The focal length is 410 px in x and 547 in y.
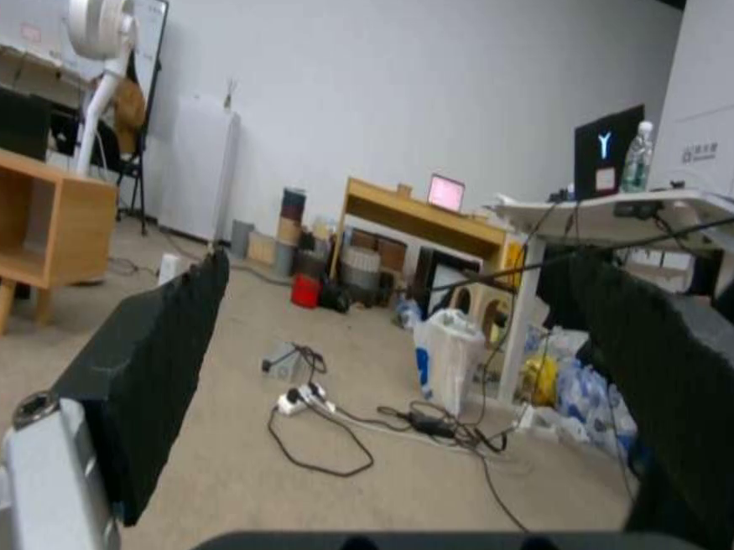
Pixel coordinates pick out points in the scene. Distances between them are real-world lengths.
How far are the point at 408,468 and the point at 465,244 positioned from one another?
2.581 meters

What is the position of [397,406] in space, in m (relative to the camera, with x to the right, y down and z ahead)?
(0.121, 0.394, 1.646)

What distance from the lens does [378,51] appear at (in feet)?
14.072

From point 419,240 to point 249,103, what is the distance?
2039 millimetres

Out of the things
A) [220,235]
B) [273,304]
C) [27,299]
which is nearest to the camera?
[27,299]

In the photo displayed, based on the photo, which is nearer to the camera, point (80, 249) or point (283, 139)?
point (80, 249)

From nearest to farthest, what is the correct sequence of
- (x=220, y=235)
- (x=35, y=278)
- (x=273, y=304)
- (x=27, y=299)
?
(x=35, y=278) → (x=27, y=299) → (x=273, y=304) → (x=220, y=235)

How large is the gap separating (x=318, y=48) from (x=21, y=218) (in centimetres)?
333.6

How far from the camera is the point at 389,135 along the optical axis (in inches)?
171.53

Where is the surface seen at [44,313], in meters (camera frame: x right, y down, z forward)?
(-1.083, 0.098, 1.360)

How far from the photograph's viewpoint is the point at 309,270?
9.608 ft

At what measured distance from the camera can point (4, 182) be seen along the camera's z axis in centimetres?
129.5

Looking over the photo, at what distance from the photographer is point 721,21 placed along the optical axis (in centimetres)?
311.0

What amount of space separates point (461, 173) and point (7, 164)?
3.948 metres

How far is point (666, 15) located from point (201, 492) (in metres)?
5.908

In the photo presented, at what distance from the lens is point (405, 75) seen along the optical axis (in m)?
4.335

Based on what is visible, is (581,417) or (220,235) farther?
(220,235)

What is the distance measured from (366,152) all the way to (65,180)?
337.6cm

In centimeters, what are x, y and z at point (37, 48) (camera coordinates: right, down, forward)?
(-186.1, -96.2, 226.8)

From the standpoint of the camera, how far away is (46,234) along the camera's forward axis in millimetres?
1431

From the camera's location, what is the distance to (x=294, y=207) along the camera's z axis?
12.177ft

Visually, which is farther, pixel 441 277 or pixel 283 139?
pixel 283 139

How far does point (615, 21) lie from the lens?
14.966ft
